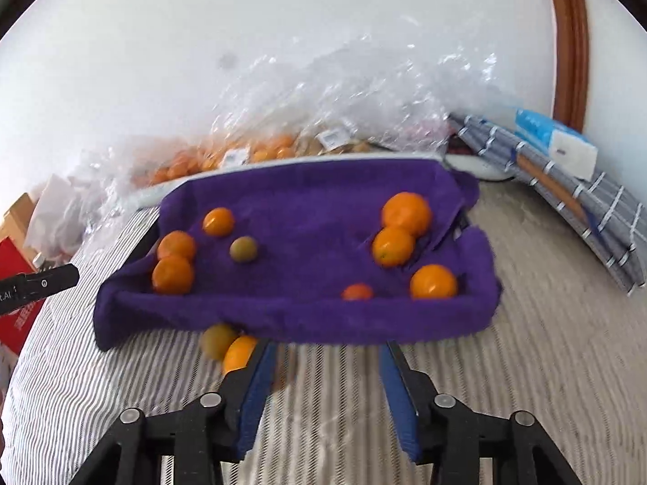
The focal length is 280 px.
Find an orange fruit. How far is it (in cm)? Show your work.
Position in the image: (407, 212)
Edges: (384, 204), (431, 220)
Span in the image = √((431 - 384)² + (220 - 204)²) = 50 px
Real span ≈ 4.2 cm
Distance = focal length × real span / span in the image = 280 × 4.2 / 50 = 23.5 cm
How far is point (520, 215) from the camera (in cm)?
25.8
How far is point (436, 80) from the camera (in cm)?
24.8
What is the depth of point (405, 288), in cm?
20.0
